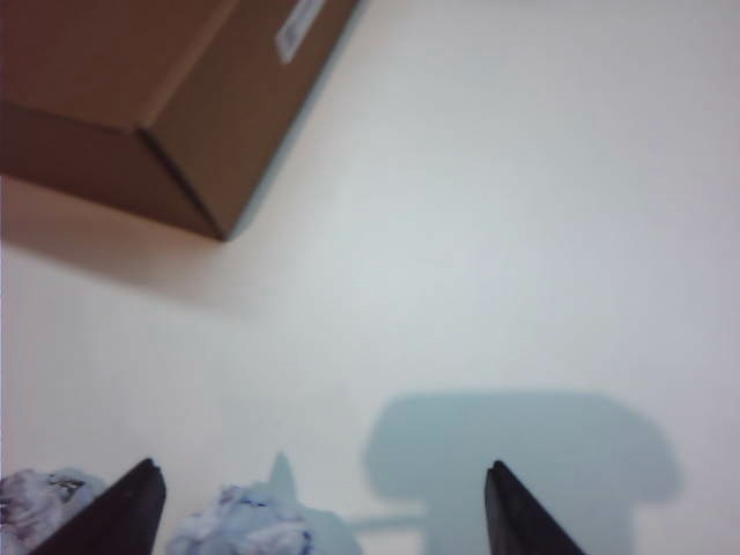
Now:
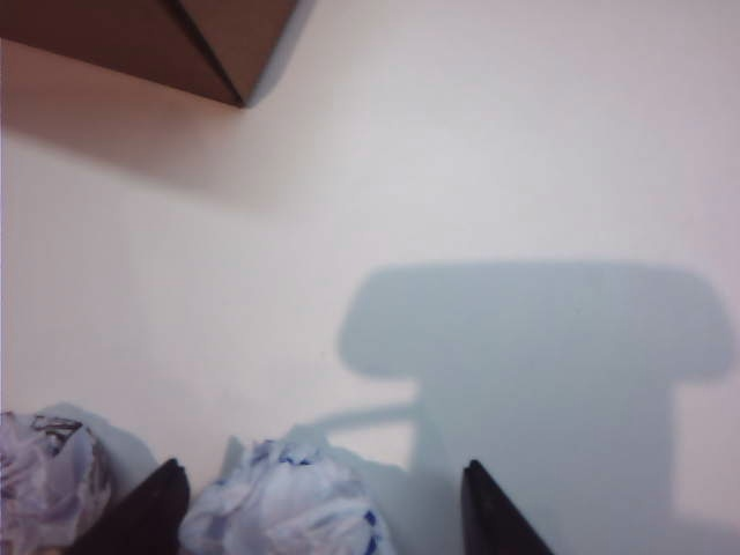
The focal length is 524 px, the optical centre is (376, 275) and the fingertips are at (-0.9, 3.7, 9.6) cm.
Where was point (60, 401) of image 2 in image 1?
[66, 466]
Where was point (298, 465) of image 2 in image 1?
[256, 506]
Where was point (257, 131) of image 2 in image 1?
[236, 258]
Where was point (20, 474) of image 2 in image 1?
[38, 516]
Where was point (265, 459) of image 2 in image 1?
[231, 500]
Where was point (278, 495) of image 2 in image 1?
[240, 527]
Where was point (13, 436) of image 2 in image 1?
[34, 486]
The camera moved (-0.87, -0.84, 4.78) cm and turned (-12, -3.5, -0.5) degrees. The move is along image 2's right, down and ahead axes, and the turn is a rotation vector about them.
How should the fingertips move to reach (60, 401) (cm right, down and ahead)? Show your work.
Match in image 1: (66, 466)
Lens distortion: small
Without the rotation = (66, 466) rotated by (12, 3.5, 0.5) degrees = (121, 343)
Disparity in x = 121 − 60 = 61 px
Pixels from centre = 121 − 376 = -255 px
Depth = (focal length × move right − pixels from centre × move ahead) ÷ disparity = (524 × (-0.87) − (-255) × 4.78) ÷ 61 = (-455.88 − (-1218.9)) ÷ 61 = 763.02 ÷ 61 = 12.5 cm
Right of the camera = (x − centre x) × depth ÷ focal length = (60 − 376) × 12.5 ÷ 524 = -7.5 cm
Down from the camera = (y − centre y) × depth ÷ focal length = (401 − 275) × 12.5 ÷ 524 = 3.0 cm
From the fingertips = (right, down, depth) − fingertips = (-7.5, 3.0, 12.5) − (-0.9, 3.7, 9.6) = (-6.6, -0.7, 2.9) cm
If I closed now, would that point be between the fingertips? no
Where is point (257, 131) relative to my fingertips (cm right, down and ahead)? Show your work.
Match in image 1: (236, 258)
Lens distortion: small, but the point shifts too little to triangulate reliably
Depth by eye ≈ 14.1 cm
Right of the camera = (x − centre x) × depth ÷ focal length = (257 − 376) × 14.1 ÷ 524 = -3.2 cm
Down from the camera = (y − centre y) × depth ÷ focal length = (131 − 275) × 14.1 ÷ 524 = -3.9 cm
From the fingertips = (right, down, depth) − fingertips = (-3.2, -3.9, 14.1) − (-0.9, 3.7, 9.6) = (-2.3, -7.6, 4.5) cm
If I closed now, would that point be between the fingertips? no
